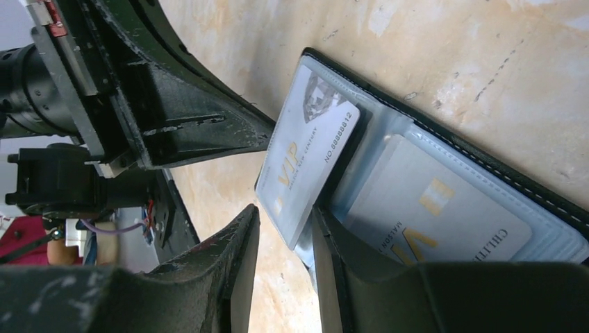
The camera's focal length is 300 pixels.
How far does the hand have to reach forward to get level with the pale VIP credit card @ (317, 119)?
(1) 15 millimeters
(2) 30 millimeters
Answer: (2)
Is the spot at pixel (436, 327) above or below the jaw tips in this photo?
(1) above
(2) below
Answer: (2)
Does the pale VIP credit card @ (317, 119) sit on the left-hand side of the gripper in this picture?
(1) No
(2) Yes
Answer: (1)
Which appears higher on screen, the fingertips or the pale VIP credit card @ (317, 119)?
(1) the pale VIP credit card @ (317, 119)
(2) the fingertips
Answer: (1)
